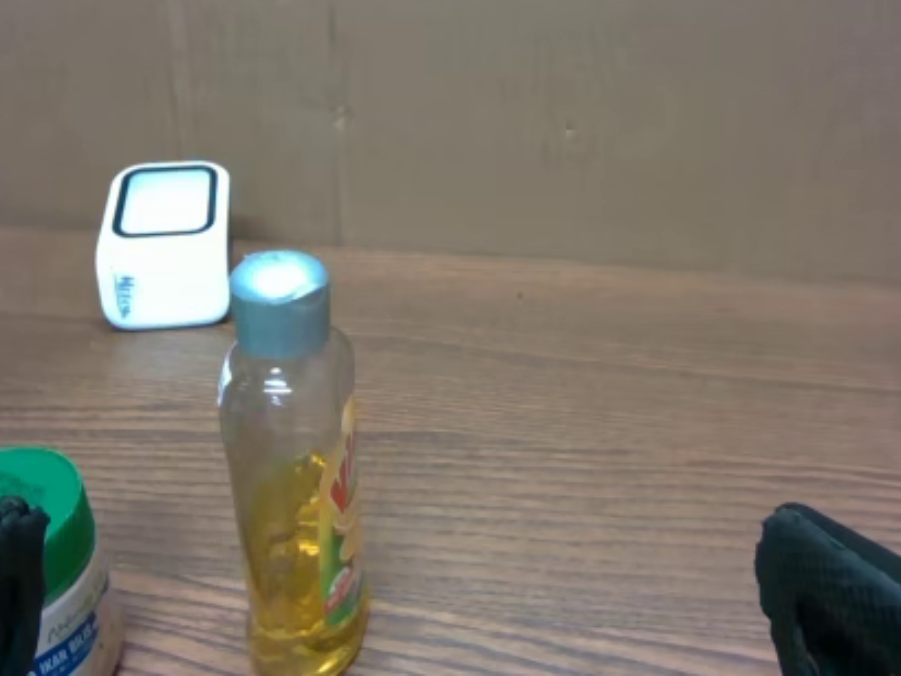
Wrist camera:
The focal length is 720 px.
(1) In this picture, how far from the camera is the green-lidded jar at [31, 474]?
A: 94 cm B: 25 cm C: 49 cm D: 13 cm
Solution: B: 25 cm
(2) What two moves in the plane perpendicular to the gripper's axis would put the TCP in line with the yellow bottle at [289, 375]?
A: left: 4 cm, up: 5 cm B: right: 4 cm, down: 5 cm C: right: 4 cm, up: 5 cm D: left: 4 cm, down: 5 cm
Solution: D: left: 4 cm, down: 5 cm
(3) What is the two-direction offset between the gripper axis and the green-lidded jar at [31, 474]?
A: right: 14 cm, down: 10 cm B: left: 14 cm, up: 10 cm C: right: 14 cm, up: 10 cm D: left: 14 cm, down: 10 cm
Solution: D: left: 14 cm, down: 10 cm
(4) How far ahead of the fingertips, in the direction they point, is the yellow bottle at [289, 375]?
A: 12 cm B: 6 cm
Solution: A: 12 cm
